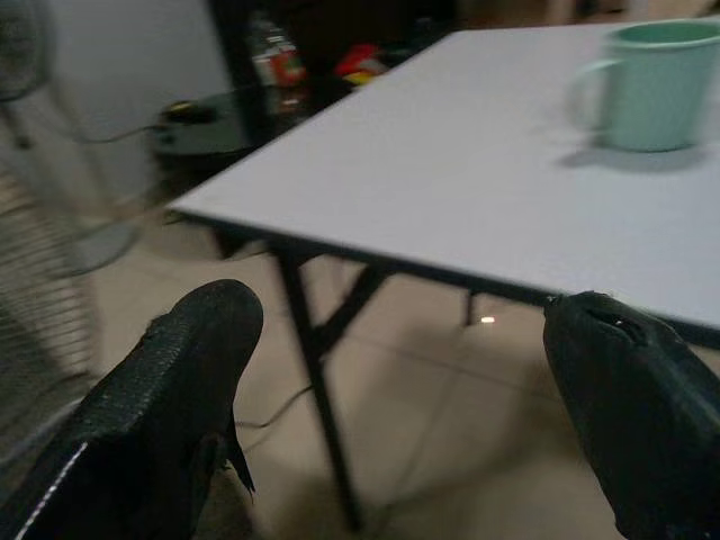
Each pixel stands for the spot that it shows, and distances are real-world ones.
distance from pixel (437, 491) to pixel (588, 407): 867 millimetres
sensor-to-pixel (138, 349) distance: 70 millimetres
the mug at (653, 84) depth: 346 millimetres
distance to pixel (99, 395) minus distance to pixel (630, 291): -204 millimetres
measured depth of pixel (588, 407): 82 millimetres
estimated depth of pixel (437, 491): 851 millimetres
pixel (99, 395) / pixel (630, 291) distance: 280 millimetres
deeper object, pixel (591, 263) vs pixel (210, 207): pixel (210, 207)
